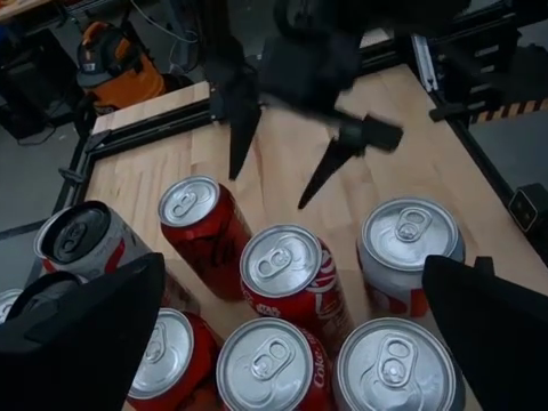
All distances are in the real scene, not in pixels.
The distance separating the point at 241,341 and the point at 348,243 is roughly 356 millimetres.
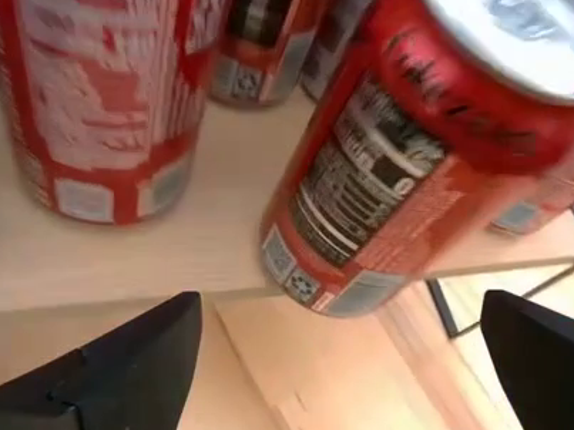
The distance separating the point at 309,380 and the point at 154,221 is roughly 190 millimetres.
